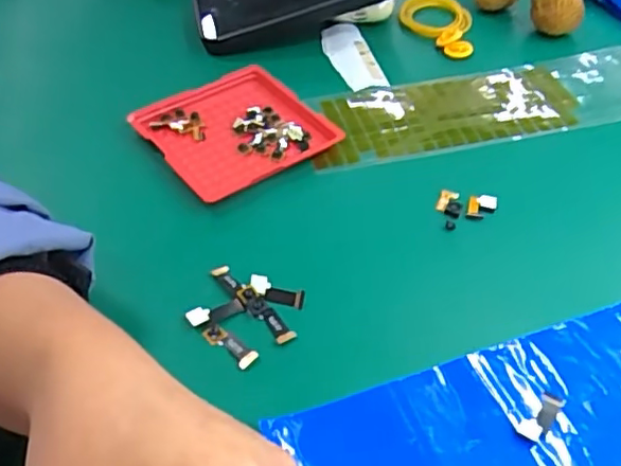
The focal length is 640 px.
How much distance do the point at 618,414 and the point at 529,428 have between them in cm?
4.3

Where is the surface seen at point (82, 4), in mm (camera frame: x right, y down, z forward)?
(-184, -184, 513)

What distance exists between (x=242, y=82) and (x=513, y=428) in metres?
0.283

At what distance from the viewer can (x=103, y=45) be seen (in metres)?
0.486

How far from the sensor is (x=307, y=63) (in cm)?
46.6

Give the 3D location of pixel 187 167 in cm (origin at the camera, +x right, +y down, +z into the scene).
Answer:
(-7.3, -3.9, 37.8)

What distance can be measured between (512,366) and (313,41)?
290 mm

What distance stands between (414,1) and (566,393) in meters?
0.341

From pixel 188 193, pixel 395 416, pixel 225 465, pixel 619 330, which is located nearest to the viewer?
pixel 225 465

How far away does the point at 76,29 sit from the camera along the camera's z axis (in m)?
0.499

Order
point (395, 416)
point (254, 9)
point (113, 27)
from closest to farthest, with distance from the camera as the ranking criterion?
1. point (395, 416)
2. point (254, 9)
3. point (113, 27)

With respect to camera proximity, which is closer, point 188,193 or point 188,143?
point 188,193

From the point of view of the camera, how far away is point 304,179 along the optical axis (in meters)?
0.376

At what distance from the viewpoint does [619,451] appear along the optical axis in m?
0.266

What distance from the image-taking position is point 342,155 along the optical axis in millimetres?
391

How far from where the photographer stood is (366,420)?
270 millimetres

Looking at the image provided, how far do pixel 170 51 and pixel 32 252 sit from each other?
266mm

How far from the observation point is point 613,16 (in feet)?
1.637

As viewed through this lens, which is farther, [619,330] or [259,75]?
[259,75]

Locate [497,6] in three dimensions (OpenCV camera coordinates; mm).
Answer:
(147, -178, 501)

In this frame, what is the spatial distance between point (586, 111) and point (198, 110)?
0.847 ft

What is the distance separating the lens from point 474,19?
1.664 feet

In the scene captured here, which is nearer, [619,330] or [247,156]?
[619,330]
